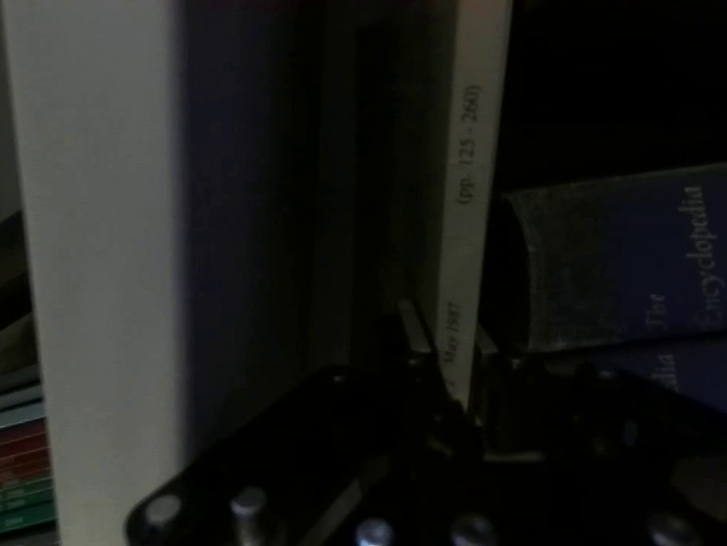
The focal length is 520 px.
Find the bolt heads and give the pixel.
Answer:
[374,533]

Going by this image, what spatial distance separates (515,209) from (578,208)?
0.056ft

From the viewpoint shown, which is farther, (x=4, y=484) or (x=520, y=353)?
(x=4, y=484)

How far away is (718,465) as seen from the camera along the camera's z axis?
0.318 feet

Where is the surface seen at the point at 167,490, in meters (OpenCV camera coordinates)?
(-0.032, 0.036, 0.083)

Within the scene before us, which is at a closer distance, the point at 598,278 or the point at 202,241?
the point at 202,241

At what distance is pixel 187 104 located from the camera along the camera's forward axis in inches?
2.86

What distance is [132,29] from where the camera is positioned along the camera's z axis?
0.068 meters

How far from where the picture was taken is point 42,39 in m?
0.068

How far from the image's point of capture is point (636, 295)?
5.77 inches

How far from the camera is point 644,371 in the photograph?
15.5 cm

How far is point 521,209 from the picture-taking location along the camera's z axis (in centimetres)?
14.6

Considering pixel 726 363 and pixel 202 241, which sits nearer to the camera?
pixel 202 241

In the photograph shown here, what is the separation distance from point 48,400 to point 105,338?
1.6 centimetres

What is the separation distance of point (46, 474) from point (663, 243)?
0.269 meters

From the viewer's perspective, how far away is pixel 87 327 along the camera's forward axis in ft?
0.260

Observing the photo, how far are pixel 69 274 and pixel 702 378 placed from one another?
0.542 ft

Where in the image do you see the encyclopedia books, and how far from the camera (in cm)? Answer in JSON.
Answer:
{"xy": [616, 258], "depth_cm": 14.6}

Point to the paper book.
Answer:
(466, 221)

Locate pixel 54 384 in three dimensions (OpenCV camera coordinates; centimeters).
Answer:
(-5.0, 1.8, 8.2)
